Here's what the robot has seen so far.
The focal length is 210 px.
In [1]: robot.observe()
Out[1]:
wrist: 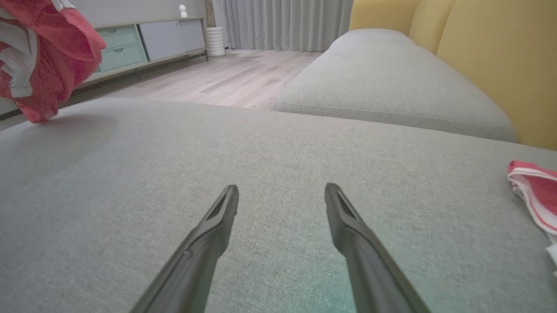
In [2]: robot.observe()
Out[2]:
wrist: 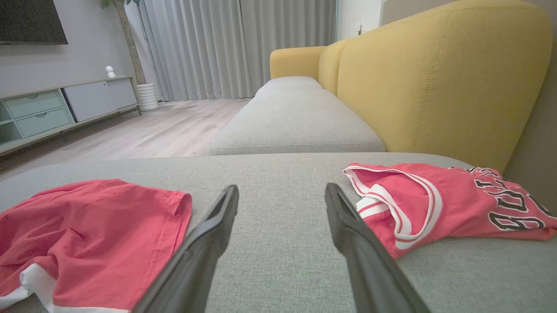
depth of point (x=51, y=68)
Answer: 196.7 cm.
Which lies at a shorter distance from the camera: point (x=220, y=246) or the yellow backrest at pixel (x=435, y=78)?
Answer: Point (x=220, y=246).
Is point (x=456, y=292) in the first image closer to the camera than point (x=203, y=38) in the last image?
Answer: Yes.
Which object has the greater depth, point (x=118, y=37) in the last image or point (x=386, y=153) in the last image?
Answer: Point (x=118, y=37) in the last image.
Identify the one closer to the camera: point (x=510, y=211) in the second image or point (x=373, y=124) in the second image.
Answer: Point (x=510, y=211) in the second image.
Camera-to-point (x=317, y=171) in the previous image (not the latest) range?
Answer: 21.0 cm.
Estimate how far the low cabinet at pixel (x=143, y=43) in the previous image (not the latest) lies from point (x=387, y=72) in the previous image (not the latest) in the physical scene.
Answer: 233.6 cm.
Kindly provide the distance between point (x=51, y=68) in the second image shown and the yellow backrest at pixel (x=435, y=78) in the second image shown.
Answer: 309.5 cm.
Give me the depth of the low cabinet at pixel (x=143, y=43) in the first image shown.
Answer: 200.1 cm.
